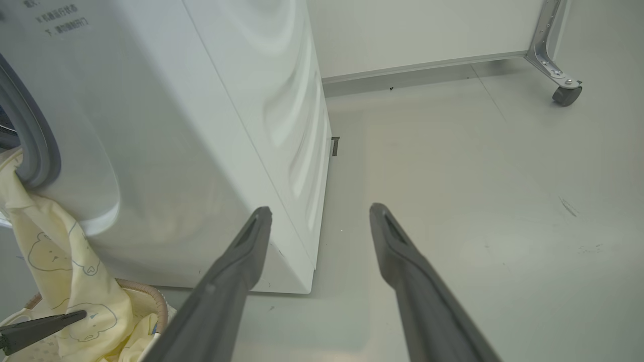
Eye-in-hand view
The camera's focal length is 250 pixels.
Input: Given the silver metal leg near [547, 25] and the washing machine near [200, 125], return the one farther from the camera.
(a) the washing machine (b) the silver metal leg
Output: b
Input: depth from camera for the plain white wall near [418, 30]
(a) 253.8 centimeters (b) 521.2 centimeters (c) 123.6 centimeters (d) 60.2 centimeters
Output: d
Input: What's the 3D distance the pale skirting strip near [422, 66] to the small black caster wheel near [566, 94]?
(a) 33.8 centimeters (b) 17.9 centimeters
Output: a
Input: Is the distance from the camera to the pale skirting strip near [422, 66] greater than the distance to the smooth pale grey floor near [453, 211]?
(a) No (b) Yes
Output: b
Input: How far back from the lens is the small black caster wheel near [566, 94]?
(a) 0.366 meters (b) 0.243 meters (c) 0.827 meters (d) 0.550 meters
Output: d
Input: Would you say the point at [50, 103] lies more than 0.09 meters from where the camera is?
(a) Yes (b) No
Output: a
